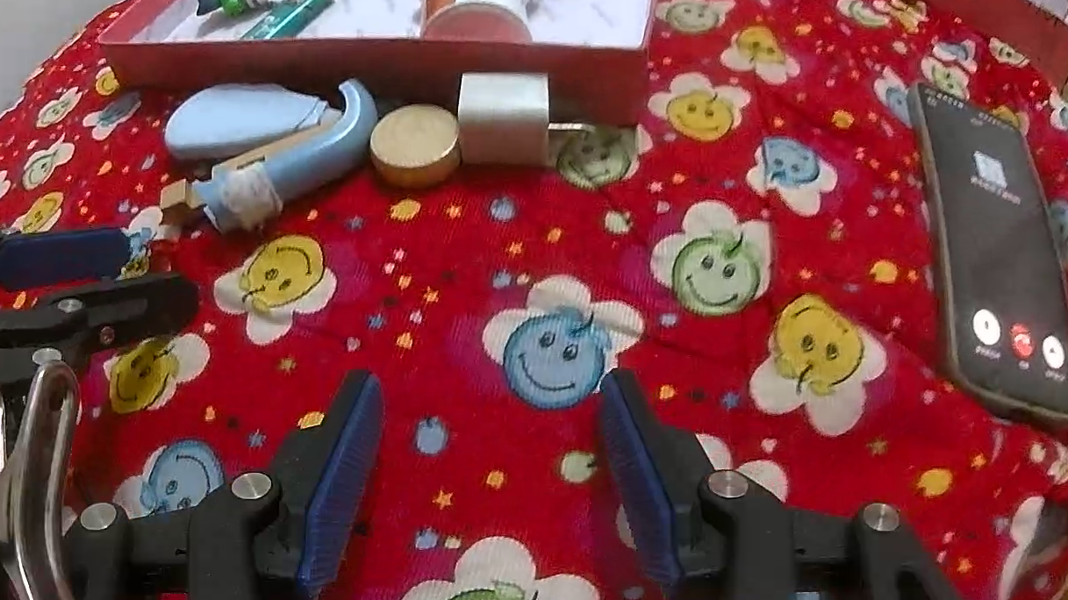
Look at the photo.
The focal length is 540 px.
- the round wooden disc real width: 29 millimeters
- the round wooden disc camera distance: 176 millimeters
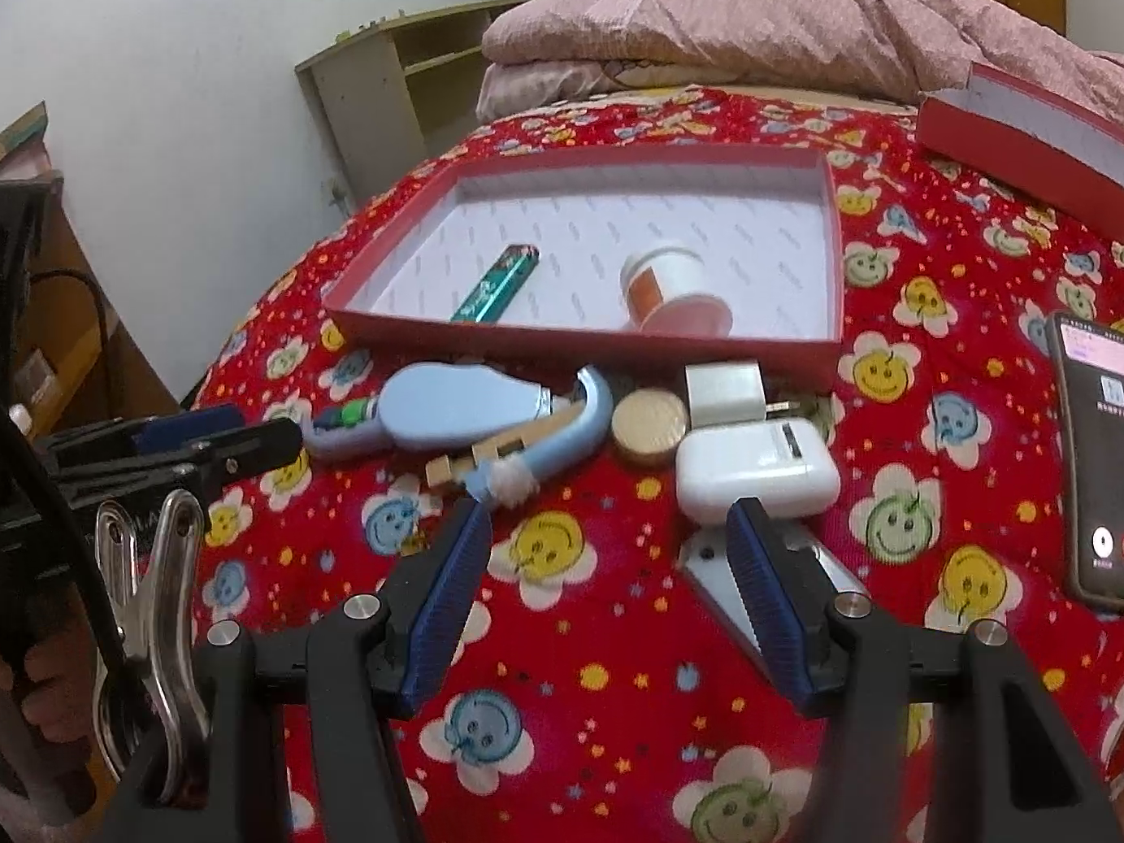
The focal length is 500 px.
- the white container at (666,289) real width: 36 millimeters
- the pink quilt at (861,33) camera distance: 549 millimeters
